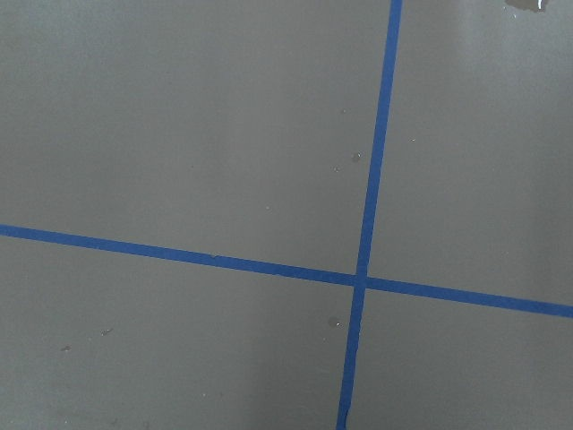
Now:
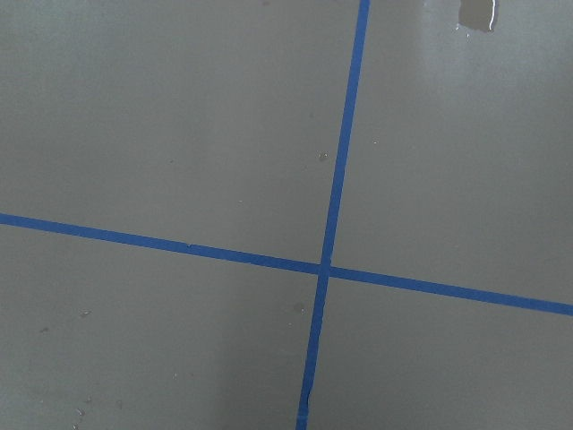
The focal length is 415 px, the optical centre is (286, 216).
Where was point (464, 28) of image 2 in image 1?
[510, 8]
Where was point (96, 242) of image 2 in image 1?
[115, 255]
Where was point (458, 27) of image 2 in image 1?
[505, 7]
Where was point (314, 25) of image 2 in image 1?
[343, 11]
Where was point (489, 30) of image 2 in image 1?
[539, 9]
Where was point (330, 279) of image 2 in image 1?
[367, 290]
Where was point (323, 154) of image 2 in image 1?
[356, 154]
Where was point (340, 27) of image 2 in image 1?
[372, 12]
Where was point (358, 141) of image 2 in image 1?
[395, 139]
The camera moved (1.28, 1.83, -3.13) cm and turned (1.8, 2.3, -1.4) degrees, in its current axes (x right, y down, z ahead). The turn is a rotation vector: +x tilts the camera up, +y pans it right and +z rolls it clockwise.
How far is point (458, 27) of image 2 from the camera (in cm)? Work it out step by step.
Same point in image 1: (505, 7)
Lens distortion: small
With the camera's turn undone = (505, 7) rotated by (-1.8, -2.3, 1.4) degrees = (486, 32)
Shift in x = 486 - 458 = 28 px
Pixels from centre = 486 - 286 = 200 px
Depth = (focal length · move right - pixels from centre · move ahead) / shift = (415 · 1.28 - 200 · (-3.13)) / 28 = (531.2 - (-626)) / 28 = 1157.2 / 28 = 41.3 cm
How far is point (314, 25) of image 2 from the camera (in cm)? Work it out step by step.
Same point in image 1: (343, 11)
Lens distortion: small
With the camera's turn undone = (343, 11) rotated by (-1.8, -2.3, 1.4) degrees = (330, 29)
Shift in x = 330 - 314 = 16 px
Pixels from centre = 330 - 286 = 44 px
Depth = (focal length · move right - pixels from centre · move ahead) / shift = (415 · 1.28 - 44 · (-3.13)) / 16 = (531.2 - (-137.72)) / 16 = 668.92 / 16 = 41.8 cm
